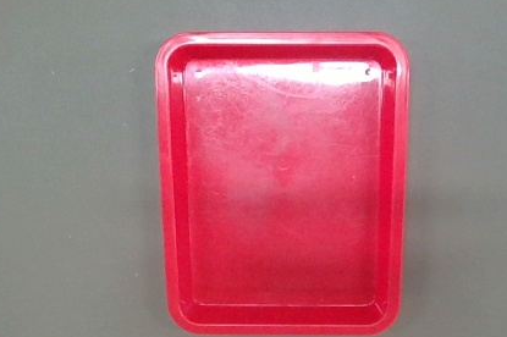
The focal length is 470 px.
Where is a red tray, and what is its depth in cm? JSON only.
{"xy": [281, 187], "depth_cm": 54.1}
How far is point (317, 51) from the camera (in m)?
0.501
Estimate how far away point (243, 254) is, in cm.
55.6
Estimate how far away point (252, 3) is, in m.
0.506
